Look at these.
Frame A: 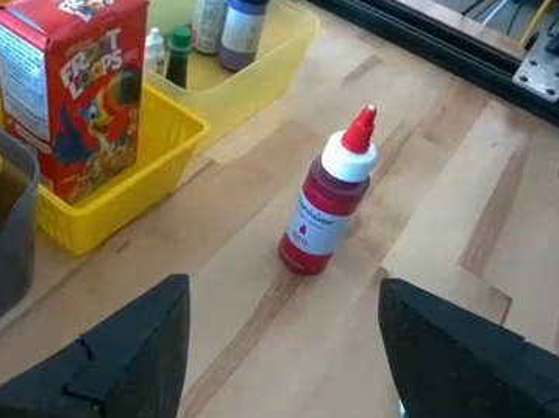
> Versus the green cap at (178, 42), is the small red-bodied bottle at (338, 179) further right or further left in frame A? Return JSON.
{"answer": "right"}
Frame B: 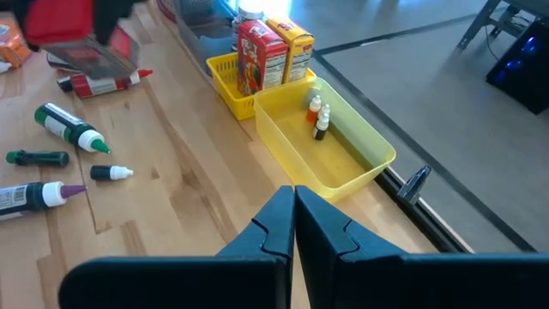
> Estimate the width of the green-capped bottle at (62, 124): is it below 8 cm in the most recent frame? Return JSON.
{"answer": true}
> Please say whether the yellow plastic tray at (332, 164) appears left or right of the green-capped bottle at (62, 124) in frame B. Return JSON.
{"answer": "right"}
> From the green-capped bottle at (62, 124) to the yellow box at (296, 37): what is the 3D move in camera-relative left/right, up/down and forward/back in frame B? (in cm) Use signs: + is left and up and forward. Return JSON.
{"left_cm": -31.2, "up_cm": 12.6, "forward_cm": 3.0}
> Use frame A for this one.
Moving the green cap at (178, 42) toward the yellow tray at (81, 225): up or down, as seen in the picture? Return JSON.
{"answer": "down"}
